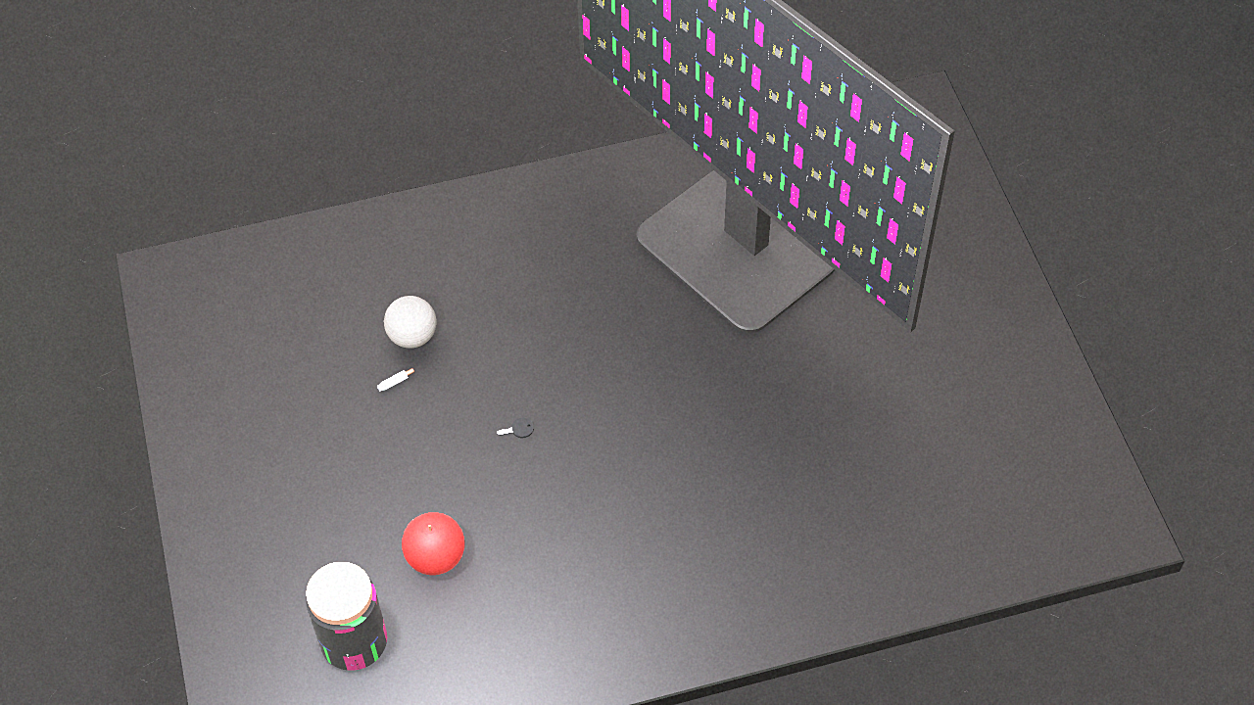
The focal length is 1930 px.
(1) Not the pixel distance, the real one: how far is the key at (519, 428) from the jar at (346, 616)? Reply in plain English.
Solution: Close to 1.2 feet.
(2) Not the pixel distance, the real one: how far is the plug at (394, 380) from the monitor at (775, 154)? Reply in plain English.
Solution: Close to 1.8 feet.
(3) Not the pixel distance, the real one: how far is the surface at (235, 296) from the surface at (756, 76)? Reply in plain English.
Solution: Close to 2.4 feet.
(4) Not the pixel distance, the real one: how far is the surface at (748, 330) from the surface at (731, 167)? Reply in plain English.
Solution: Close to 0.7 feet.
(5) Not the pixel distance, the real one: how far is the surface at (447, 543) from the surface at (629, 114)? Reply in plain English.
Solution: Close to 5.7 feet.
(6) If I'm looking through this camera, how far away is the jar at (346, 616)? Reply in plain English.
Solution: It's about 6.7 feet away.
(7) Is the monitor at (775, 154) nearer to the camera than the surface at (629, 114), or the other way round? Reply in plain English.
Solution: Should be the monitor at (775, 154).
